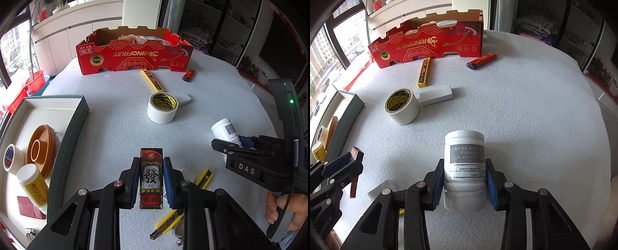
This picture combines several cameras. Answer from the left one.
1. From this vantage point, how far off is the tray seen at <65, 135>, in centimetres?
12.4 centimetres.
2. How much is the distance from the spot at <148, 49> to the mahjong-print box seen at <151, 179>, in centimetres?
26.8 centimetres.
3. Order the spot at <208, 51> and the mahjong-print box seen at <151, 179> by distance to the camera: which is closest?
The mahjong-print box seen at <151, 179>.
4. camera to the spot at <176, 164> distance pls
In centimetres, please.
16.1 centimetres.
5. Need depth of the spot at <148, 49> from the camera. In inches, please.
9.1 inches.
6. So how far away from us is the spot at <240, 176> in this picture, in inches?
6.2 inches.
